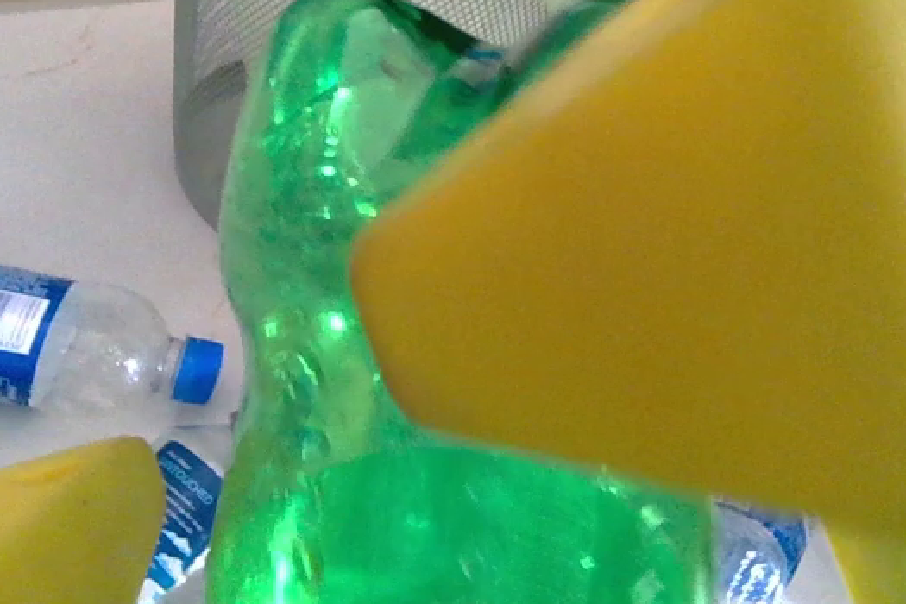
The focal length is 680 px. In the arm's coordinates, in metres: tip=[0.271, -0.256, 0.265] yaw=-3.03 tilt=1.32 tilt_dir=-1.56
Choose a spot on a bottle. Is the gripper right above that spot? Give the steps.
Bottle: at (14, 335)
Going straight down, the gripper lands: below the image
Gap right in the image ≈ -0.133 m
Gap up in the image ≈ 0.128 m
Image right, in the arm's axes = (cos(yaw), sin(yaw)) = (cos(-3.03), sin(-3.03)) = (-0.994, -0.111)
Image up, in the arm's axes = (-sin(yaw), cos(yaw)) = (0.111, -0.994)
Move = gap right × image right + gap up × image up = -0.133 × (-0.994, -0.111) + 0.128 × (0.111, -0.994) = (0.146, -0.112) m
Target = tip + move = (0.271, -0.256) + (0.146, -0.112) = (0.417, -0.368) m
Distance to move = √(0.146² + (-0.112)²) = 0.184 m
Lined up (within 0.02 m)? 0.184 ≥ 0.02, so no
